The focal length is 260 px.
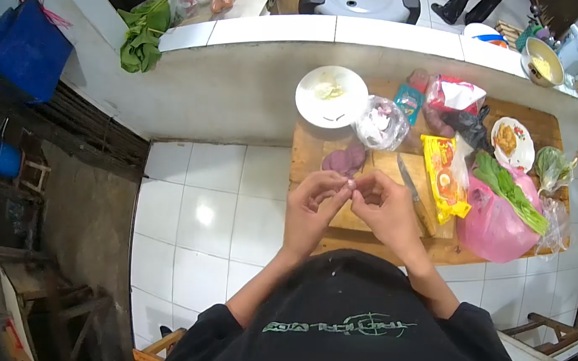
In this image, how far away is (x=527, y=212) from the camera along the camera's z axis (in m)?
0.51

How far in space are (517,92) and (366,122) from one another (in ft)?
2.07

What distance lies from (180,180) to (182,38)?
1021 millimetres

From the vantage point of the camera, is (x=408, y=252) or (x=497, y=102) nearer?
(x=408, y=252)

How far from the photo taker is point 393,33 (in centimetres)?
61.5

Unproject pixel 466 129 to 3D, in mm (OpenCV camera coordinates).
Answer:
(498, -145, 601)

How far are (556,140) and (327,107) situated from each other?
95.9 centimetres

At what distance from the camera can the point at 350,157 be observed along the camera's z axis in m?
0.67

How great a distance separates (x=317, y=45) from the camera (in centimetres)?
67.5

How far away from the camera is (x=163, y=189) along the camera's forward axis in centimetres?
157.5

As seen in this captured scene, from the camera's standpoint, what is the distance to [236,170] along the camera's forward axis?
1.56 metres

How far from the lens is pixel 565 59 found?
0.52 m

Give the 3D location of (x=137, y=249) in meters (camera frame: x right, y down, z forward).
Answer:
(-1.061, 0.466, 1.514)

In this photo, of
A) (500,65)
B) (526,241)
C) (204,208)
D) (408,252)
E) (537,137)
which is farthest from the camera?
(204,208)

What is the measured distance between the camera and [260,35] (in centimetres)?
67.3

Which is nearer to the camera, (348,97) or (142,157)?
(348,97)

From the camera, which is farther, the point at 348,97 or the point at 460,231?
the point at 348,97

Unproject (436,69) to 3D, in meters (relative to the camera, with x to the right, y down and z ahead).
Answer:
(0.435, -0.342, 0.642)

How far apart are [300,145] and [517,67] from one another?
779mm

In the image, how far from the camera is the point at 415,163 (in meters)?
0.65

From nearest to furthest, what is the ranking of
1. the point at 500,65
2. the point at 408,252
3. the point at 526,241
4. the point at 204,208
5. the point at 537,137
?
the point at 408,252
the point at 526,241
the point at 500,65
the point at 537,137
the point at 204,208

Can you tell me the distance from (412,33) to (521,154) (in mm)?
555

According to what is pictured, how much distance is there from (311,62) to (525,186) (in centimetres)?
80.1
